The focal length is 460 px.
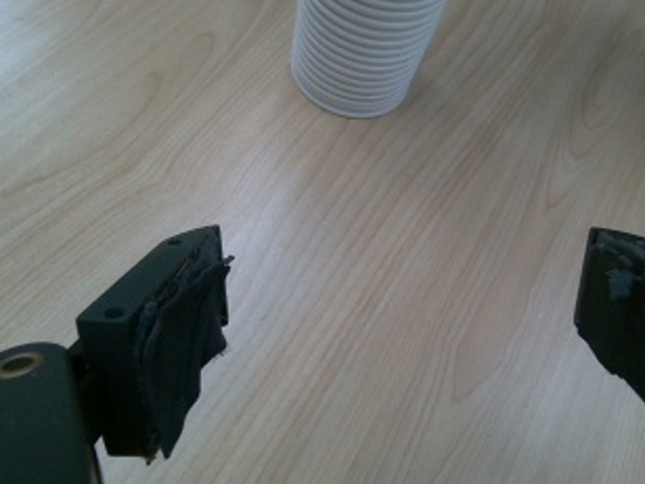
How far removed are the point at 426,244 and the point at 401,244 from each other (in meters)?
0.014

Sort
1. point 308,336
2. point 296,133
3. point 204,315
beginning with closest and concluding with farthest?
point 204,315
point 308,336
point 296,133

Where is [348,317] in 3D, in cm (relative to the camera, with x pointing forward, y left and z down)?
(21.5, -1.3, 3.6)

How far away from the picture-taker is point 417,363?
210 millimetres

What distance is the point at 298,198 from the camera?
237 millimetres

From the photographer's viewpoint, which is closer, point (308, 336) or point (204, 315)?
point (204, 315)

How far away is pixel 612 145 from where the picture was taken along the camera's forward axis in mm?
283

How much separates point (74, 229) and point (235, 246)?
0.237ft

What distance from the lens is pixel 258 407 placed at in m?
0.195

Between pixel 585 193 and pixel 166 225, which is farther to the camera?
pixel 585 193

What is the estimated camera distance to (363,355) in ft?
0.685

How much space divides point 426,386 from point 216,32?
231mm

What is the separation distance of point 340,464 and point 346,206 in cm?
12.2

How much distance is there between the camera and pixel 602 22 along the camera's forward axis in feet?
1.094

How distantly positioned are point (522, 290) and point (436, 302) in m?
0.050

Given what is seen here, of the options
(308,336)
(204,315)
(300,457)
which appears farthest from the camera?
(308,336)

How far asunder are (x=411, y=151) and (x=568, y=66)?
0.151 m

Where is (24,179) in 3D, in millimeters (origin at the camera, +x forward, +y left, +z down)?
(222, 139, -29)

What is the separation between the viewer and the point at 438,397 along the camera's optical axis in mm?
205

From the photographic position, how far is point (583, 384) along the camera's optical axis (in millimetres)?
217

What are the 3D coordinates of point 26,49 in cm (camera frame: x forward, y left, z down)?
(25.2, 15.6, -10.2)

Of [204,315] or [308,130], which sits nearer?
[204,315]

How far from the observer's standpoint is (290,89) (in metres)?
0.265
